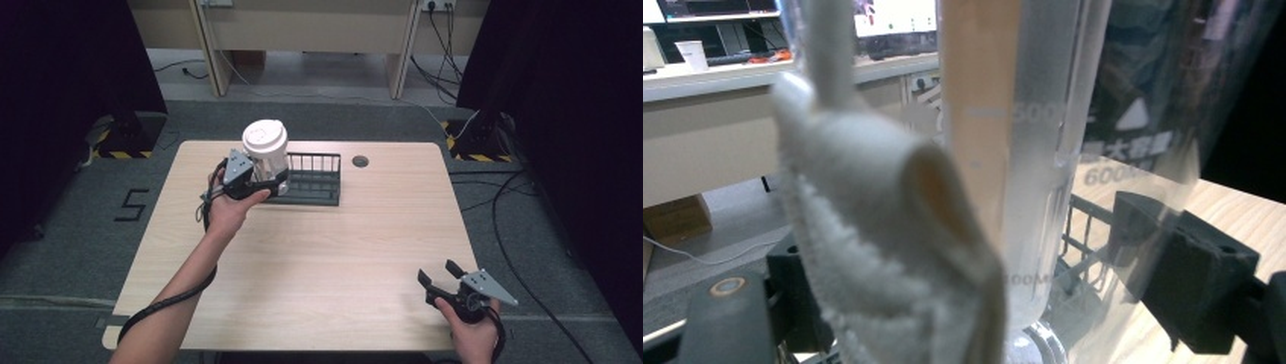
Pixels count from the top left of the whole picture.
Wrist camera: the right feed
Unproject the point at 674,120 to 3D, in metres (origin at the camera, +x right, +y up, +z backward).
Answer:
(-0.997, 0.210, -1.123)

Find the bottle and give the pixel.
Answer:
(1037,152)

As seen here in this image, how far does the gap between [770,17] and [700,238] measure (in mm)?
1114

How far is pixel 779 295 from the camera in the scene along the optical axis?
0.068 m

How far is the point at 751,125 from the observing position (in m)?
1.258

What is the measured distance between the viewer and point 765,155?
1.345 meters

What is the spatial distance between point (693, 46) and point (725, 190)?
1068mm

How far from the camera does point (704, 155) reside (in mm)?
1216

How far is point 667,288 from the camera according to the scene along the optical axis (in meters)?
1.234

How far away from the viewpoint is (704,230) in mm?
1593

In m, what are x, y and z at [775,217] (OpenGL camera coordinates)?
(-0.962, -0.186, -1.677)

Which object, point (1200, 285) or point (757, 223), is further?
point (757, 223)

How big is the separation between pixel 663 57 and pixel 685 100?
54.3cm

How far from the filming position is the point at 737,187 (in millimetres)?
2001

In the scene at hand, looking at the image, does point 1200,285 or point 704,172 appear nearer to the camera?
point 1200,285

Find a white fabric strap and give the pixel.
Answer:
(871, 227)

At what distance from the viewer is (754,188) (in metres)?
1.981

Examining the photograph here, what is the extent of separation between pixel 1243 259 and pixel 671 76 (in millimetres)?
1534

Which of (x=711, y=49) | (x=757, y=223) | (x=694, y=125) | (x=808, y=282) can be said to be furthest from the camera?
(x=711, y=49)
